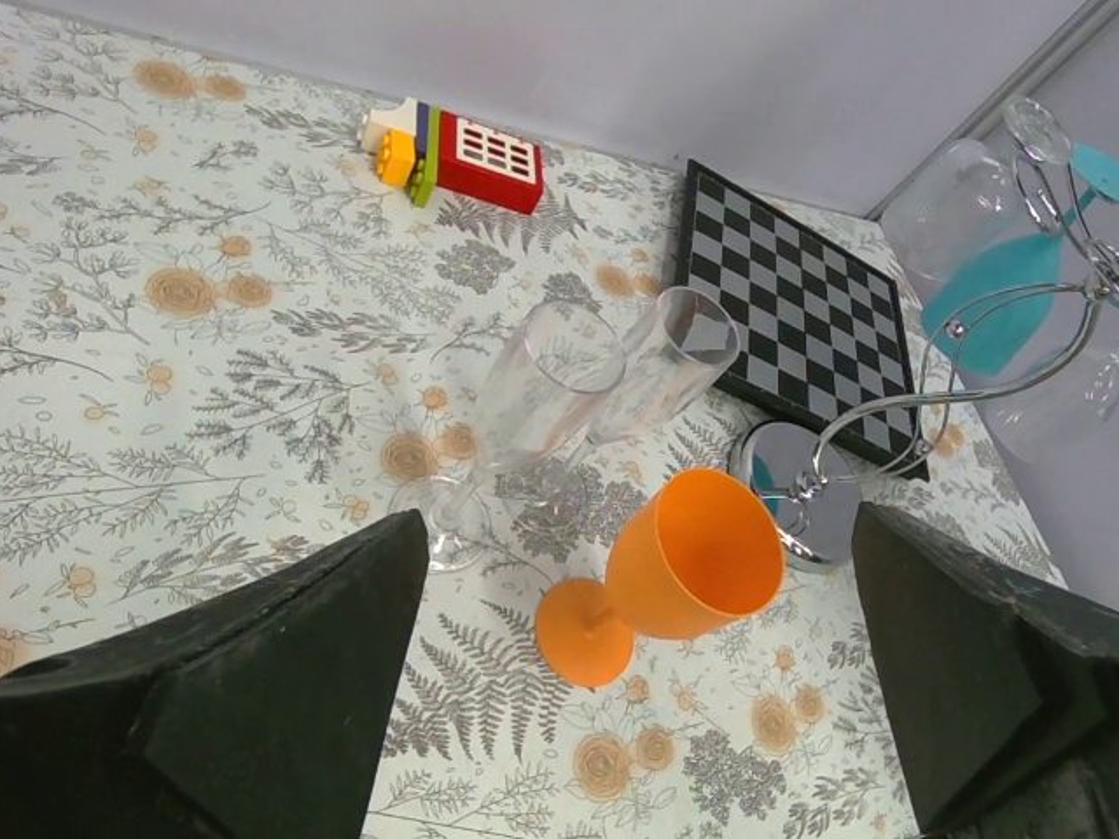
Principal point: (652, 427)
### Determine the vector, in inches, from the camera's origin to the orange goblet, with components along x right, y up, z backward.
[1.0, -2.9, -17.6]

